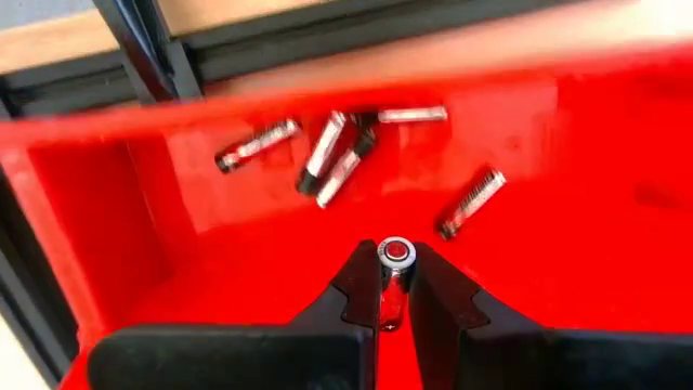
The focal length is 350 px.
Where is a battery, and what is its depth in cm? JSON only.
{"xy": [234, 156], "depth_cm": 16.1}
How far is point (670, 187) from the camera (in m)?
0.172
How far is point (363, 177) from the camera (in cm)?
17.0
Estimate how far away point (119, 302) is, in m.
0.143
